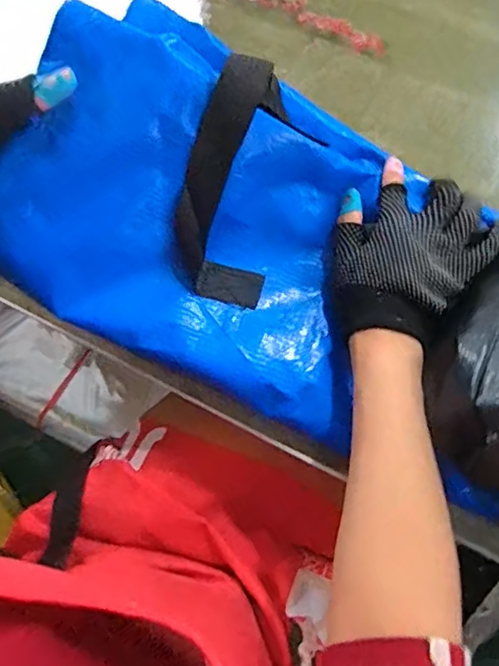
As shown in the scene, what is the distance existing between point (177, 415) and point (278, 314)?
5.98 inches

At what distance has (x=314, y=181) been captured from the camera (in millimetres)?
436

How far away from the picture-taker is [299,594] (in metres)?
0.46

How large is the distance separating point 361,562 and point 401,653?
0.06 meters

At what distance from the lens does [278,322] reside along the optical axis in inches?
17.24

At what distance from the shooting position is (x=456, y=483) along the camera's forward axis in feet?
1.28

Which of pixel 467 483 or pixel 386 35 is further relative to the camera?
pixel 386 35

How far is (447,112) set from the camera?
486mm

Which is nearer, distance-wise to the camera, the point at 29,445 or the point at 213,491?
the point at 213,491

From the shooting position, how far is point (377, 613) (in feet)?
0.97

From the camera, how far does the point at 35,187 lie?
1.293 feet

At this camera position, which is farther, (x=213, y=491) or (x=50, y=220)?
(x=213, y=491)

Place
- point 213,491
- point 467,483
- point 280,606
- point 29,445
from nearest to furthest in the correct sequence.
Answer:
1. point 467,483
2. point 280,606
3. point 213,491
4. point 29,445

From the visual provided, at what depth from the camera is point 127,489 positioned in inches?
19.66

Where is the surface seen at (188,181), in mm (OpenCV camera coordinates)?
(-41, -109, 403)

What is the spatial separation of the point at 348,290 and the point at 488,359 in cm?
11.3

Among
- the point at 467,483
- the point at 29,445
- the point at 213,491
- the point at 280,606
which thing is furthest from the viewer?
the point at 29,445

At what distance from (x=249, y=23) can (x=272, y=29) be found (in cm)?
2.4

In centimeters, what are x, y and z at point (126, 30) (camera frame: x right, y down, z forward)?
(-7.5, -19.1, 35.6)

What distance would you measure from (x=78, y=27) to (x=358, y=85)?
0.840 ft

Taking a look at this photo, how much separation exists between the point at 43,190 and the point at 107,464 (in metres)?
0.25

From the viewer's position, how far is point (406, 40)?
1.670 ft

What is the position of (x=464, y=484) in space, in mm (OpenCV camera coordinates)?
(154, 107, 385)
